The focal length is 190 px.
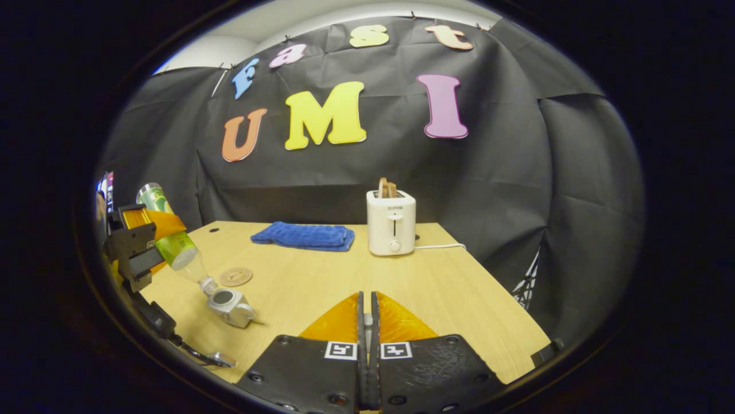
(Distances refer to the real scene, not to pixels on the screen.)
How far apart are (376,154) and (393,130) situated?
0.115m

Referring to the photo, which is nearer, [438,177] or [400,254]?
[400,254]

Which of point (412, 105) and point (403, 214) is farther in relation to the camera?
point (412, 105)

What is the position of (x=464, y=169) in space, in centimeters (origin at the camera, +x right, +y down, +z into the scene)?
(35.3, -21.8, 56.5)

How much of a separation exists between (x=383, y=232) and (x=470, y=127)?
50.9cm

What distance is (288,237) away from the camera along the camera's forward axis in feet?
1.981

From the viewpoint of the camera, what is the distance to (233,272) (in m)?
0.386

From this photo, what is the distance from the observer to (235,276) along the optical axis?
0.369 metres

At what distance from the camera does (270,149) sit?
71.1 centimetres

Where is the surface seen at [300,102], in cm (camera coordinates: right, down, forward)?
(-26.6, -59.0, 61.8)

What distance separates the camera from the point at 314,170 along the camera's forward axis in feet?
2.269

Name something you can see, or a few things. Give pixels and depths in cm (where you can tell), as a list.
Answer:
- folded blue cloth [304,236]: 61.5 cm
- dark cable [189,349]
- teapot [229,302]: 20.0 cm
- white toaster [391,230]: 46.6 cm
- wooden table [448,282]: 35.2 cm

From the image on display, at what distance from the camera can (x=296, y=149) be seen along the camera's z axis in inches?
27.05

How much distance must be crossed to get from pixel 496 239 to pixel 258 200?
3.467ft

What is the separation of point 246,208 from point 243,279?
61.6 centimetres

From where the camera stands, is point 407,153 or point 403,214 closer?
point 403,214

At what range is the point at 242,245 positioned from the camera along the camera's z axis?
56.3cm

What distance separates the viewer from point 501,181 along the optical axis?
1.758 ft
